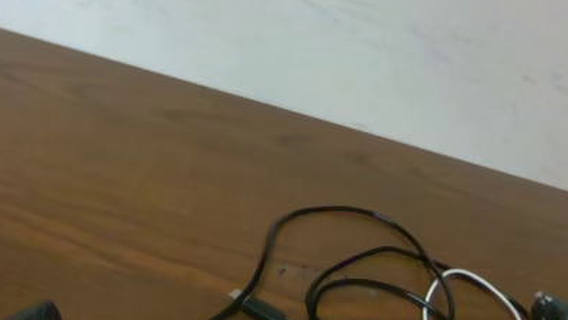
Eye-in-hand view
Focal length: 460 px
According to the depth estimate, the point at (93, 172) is 395 millimeters from the camera.
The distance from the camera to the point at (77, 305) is 279 millimeters.
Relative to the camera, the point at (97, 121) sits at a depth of 467 millimeters.
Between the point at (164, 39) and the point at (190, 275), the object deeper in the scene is the point at (164, 39).
